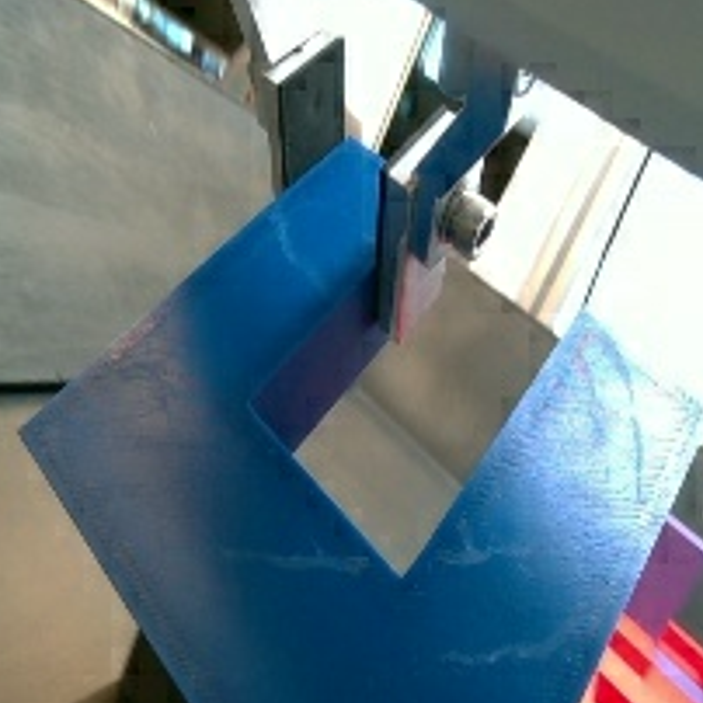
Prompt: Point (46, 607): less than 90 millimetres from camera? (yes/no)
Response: No.

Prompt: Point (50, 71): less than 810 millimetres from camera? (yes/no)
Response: Yes.

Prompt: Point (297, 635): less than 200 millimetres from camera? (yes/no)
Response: Yes.

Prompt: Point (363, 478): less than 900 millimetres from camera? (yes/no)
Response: Yes.

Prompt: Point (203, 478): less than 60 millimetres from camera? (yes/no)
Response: No.

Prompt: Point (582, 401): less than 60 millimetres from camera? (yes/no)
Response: No.

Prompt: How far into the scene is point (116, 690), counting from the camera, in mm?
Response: 183 millimetres.

